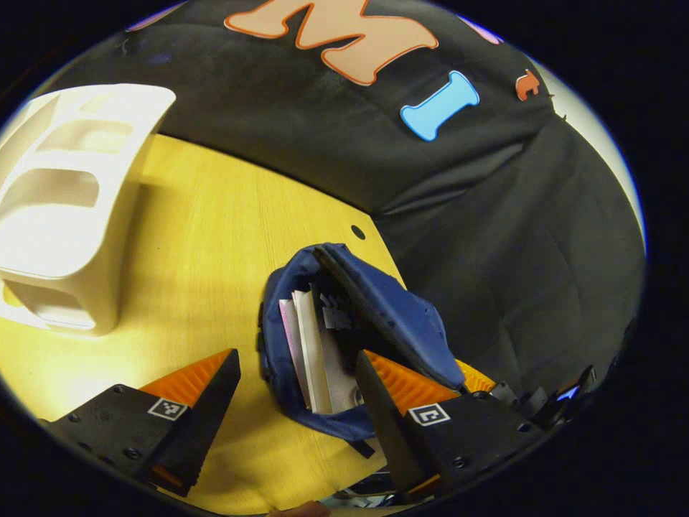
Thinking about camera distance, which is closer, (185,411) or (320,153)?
(185,411)

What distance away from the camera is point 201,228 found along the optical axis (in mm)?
298

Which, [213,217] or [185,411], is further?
[213,217]

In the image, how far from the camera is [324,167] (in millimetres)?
548

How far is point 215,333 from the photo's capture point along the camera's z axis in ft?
0.761

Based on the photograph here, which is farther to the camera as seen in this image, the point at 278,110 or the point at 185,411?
the point at 278,110

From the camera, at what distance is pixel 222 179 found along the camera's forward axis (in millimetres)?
390

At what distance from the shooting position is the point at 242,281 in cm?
30.5

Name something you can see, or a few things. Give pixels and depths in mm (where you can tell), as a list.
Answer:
- white bookshelf (59, 208)
- yellow table (189, 237): 274 mm
- blue schoolbag (390, 316)

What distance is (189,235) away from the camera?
0.276 m

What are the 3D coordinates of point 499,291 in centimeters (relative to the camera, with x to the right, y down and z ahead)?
(63.5, 14.1, 76.9)

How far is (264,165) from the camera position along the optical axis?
1.646 ft

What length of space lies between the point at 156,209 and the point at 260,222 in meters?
0.196

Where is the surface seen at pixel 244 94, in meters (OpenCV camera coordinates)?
(-0.169, -0.361, 0.300)

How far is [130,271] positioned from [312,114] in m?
0.463

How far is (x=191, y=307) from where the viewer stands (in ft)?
0.744

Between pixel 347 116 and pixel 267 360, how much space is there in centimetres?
52.6

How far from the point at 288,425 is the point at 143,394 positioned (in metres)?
0.248
